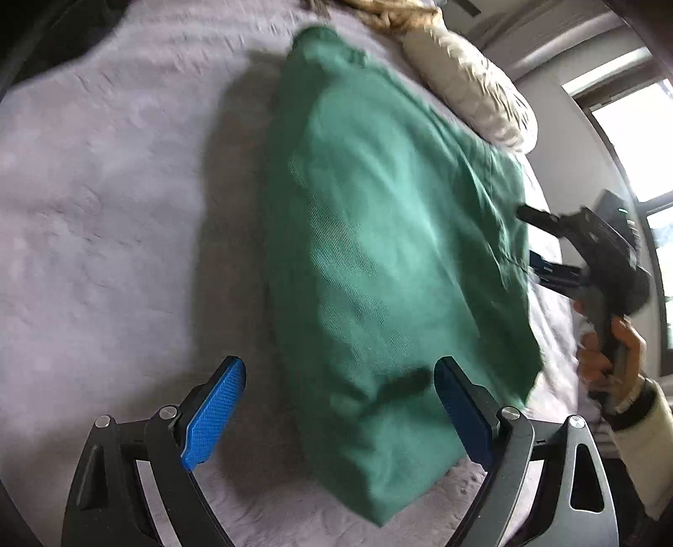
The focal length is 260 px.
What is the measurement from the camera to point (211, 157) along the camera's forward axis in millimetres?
139

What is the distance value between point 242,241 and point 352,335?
8.4 cm

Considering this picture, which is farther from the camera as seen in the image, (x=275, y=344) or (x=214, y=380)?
(x=275, y=344)

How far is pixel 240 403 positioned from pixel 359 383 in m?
0.067

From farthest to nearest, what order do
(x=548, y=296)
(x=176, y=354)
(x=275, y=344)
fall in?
(x=548, y=296), (x=275, y=344), (x=176, y=354)

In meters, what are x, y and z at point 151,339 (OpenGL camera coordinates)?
(-0.096, -0.028, -0.107)

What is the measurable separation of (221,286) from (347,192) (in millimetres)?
81

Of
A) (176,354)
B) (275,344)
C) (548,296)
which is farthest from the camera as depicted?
(548,296)

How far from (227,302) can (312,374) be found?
0.203 feet

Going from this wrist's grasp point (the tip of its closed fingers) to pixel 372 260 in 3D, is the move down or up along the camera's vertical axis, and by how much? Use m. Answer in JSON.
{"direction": "up", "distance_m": 0.045}

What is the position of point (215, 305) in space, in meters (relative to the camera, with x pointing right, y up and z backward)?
(-0.064, -0.011, -0.128)

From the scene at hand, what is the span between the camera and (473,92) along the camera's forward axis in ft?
1.015

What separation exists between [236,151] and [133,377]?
0.499ft

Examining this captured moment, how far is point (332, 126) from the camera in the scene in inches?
4.55

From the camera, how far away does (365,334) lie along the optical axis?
0.107 m

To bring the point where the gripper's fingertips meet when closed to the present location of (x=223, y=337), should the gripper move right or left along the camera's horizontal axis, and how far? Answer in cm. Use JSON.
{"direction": "left", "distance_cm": 5.9}

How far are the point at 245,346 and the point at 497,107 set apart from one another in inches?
20.05

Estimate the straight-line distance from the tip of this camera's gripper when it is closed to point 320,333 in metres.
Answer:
0.033

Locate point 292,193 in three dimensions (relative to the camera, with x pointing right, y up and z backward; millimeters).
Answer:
(-20, 41, -110)

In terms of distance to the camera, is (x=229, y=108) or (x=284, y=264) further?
(x=229, y=108)

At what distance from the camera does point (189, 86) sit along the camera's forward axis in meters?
0.133

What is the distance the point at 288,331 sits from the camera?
0.370 ft

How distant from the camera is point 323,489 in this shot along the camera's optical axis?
12.4cm

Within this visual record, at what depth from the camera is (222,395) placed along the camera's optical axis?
0.088 m

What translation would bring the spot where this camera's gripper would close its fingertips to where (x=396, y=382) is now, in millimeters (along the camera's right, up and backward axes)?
(27, -10, 20)

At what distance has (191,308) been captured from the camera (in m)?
0.121

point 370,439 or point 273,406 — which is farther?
point 273,406
